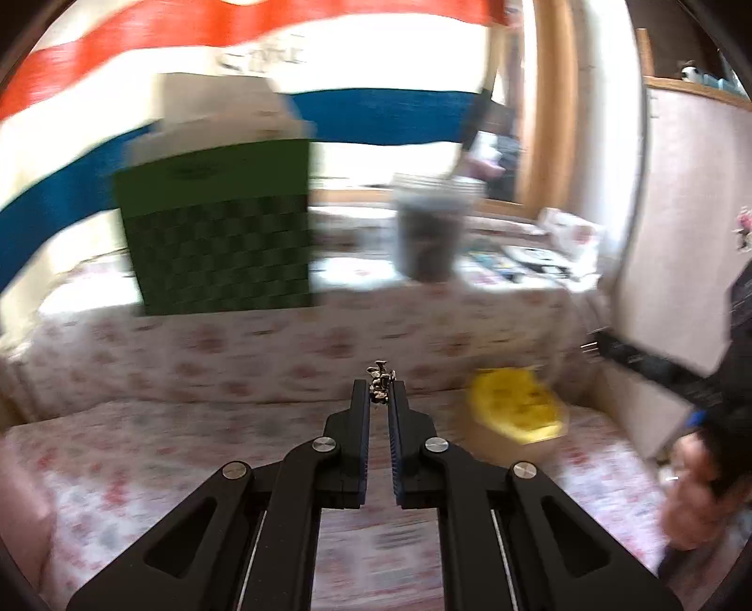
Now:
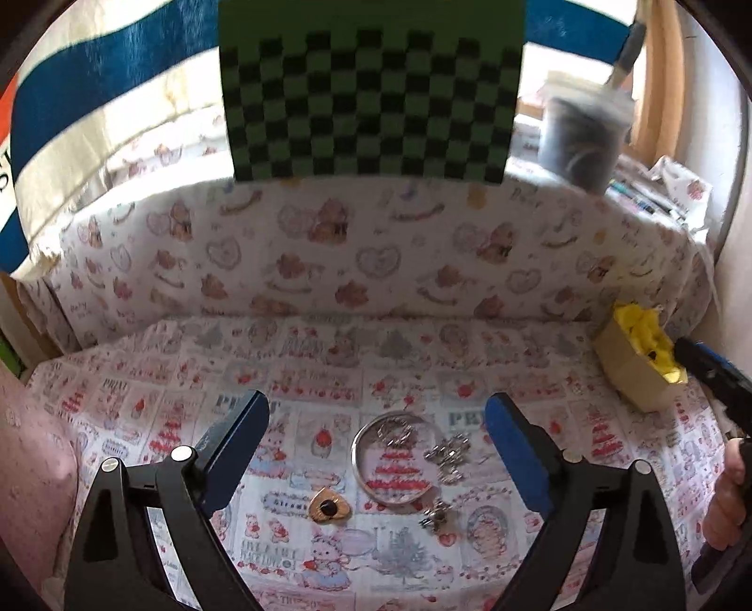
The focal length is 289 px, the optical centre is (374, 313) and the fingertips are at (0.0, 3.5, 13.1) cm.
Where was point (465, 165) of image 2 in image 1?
[285, 297]
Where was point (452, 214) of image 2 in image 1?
[292, 328]
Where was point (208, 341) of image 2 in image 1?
[141, 421]
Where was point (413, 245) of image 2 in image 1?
[270, 351]
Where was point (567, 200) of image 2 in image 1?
[399, 298]
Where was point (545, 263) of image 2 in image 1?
[391, 351]
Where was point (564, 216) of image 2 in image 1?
[398, 311]
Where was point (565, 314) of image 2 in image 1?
[428, 387]
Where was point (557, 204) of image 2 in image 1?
[387, 303]
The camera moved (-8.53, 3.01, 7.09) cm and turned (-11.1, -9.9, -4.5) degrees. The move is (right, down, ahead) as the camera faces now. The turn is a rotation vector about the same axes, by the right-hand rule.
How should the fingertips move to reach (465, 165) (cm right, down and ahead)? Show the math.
Same point in image 1: (285, 297)
Lens distortion: too large to triangulate
Depth ≈ 15.2 cm
Right of the camera ≈ 5.5 cm
Down from the camera ≈ -9.0 cm
Offset = (right, down, depth) − fingertips = (5.5, -9.0, 15.2) − (0.0, 3.5, 13.1) = (5.5, -12.5, 2.1) cm
Between the fingers? no
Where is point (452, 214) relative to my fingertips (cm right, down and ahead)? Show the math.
Same point in image 1: (292, 328)
Lens distortion: too large to triangulate
Depth ≈ 19.7 cm
Right of the camera ≈ 5.7 cm
Down from the camera ≈ -7.3 cm
Offset = (right, down, depth) − fingertips = (5.7, -7.3, 19.7) − (0.0, 3.5, 13.1) = (5.7, -10.8, 6.6) cm
Between the fingers? no
